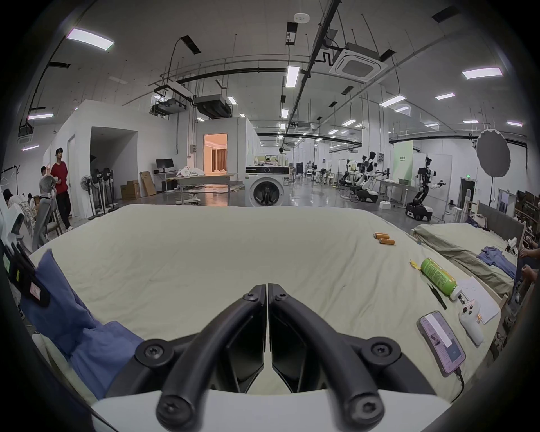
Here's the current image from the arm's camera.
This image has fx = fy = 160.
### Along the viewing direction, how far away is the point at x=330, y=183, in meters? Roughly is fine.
About 7.31 m.

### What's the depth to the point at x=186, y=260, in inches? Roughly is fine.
I'd say 17 in.

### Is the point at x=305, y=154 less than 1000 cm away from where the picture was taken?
yes

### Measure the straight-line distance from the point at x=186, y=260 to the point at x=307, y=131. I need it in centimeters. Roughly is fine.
They're about 868 cm apart.

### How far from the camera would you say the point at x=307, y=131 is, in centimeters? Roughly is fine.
The depth is 746 cm.

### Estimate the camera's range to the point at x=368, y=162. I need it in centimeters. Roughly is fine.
412 cm or so.

